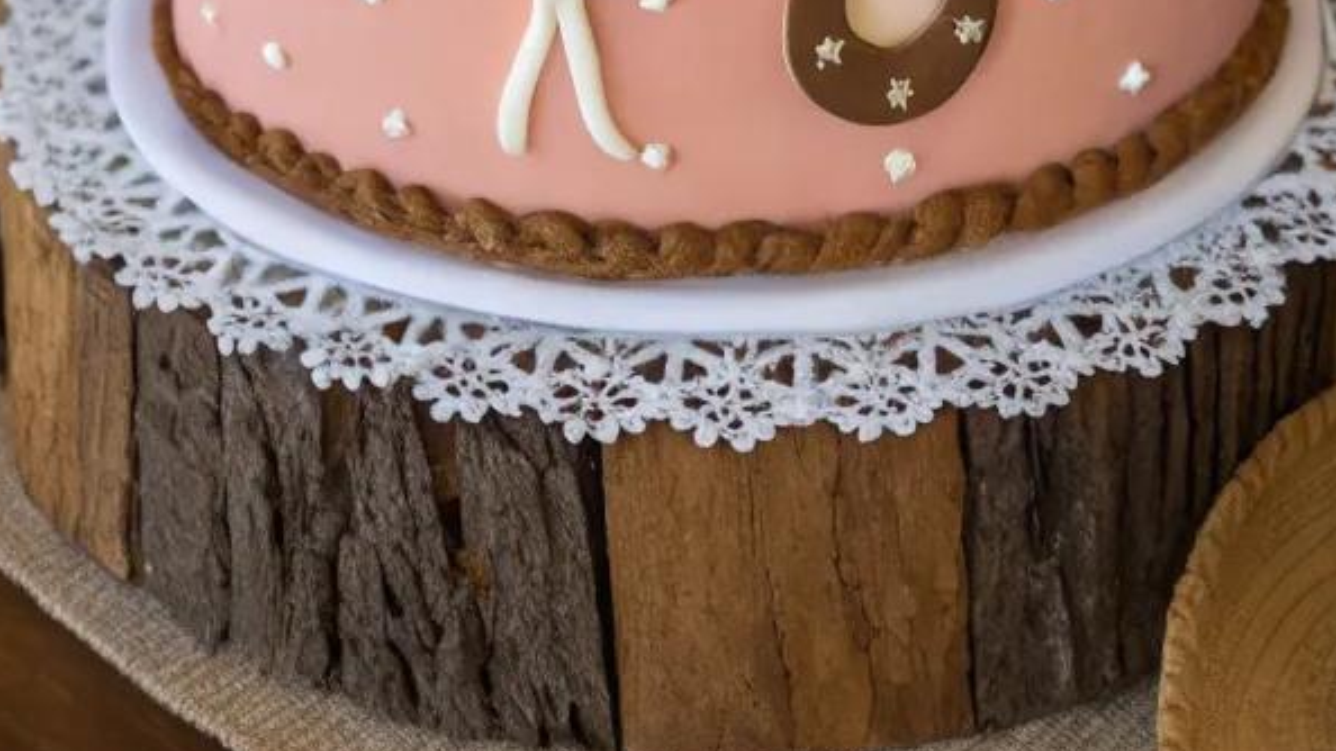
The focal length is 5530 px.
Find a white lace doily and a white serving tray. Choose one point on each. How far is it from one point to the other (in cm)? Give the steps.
White lace doily: at (700, 372), depth ≈ 135.5 cm
White serving tray: at (707, 302), depth ≈ 135.9 cm
Gap in the image plane ≈ 1.7 cm
Depth gap = 135.9 - 135.5 = 0.4 cm
Distance = √(gap in the image plane² + depth gap²) = √(1.7² + 0.4²) = 1.7 cm
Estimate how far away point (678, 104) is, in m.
1.350
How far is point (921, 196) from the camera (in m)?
1.375
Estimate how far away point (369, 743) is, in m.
1.394
